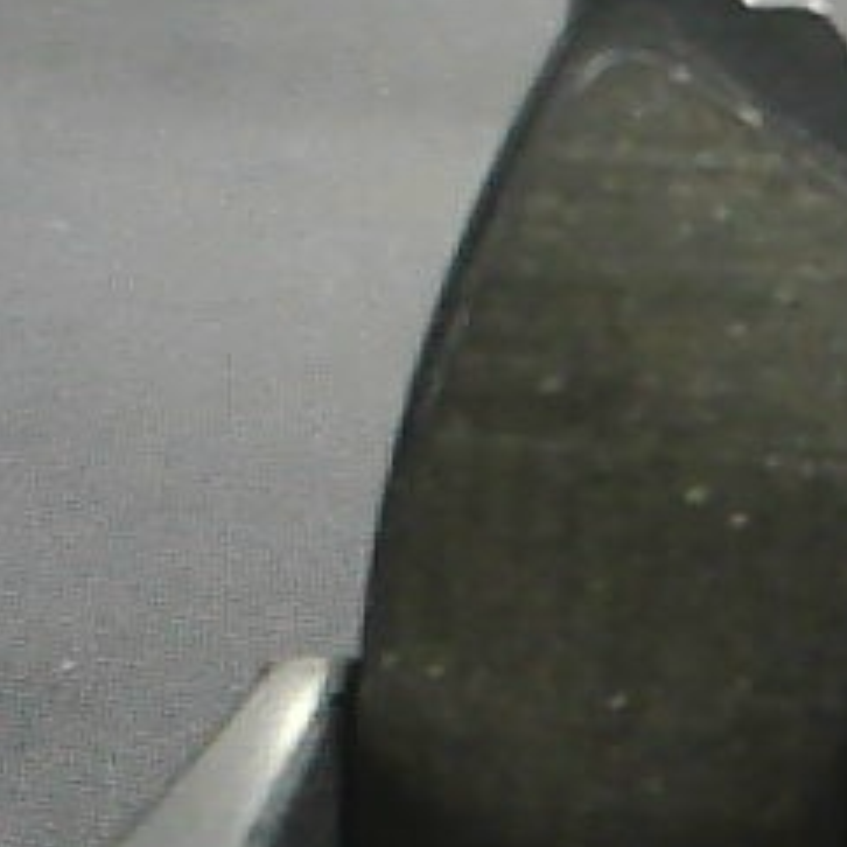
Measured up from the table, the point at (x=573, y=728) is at twenty-four centimetres.
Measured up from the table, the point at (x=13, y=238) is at zero centimetres.
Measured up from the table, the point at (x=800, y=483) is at twenty-five centimetres.
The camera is thirty-two centimetres above the table.
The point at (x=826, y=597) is twenty-five centimetres above the table.
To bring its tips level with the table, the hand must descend twenty-three centimetres.
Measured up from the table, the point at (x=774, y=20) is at twenty-eight centimetres.
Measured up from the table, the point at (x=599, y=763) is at twenty-four centimetres.
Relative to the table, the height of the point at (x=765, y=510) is twenty-five centimetres.
